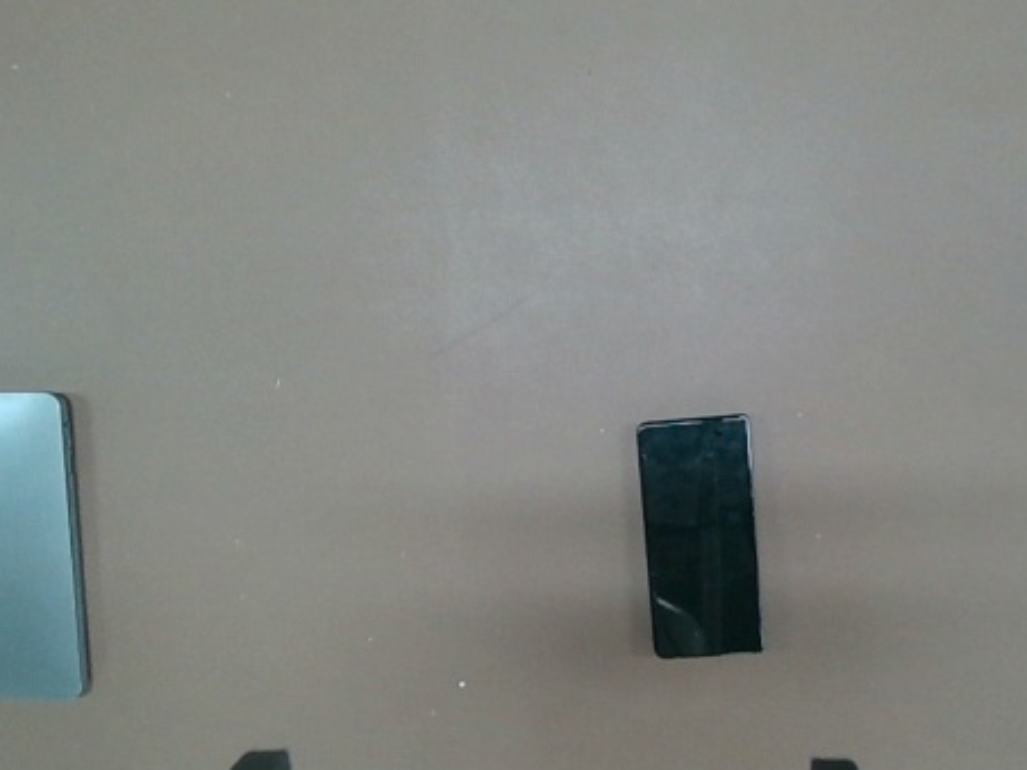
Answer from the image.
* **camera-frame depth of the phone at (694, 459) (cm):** 56.8
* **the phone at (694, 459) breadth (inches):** 2.7
